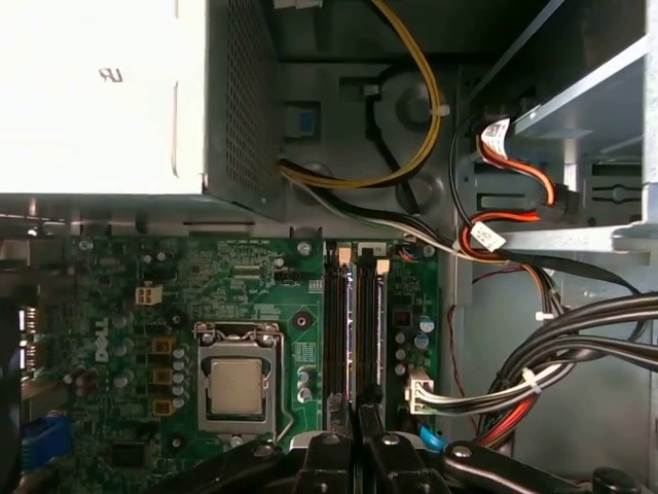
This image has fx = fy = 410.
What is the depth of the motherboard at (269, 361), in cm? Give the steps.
True span ~ 24.1 cm
Opposite edges: (30, 366), (437, 359)
Span in the image = sqrt((437 - 30)**2 + (366 - 359)**2) = 407 px
Distance = focal length * true span / span in the image = 410 * 24.1 / 407 = 24.3 cm
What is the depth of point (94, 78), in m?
0.100
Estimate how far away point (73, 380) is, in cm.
23.6
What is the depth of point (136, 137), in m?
0.100
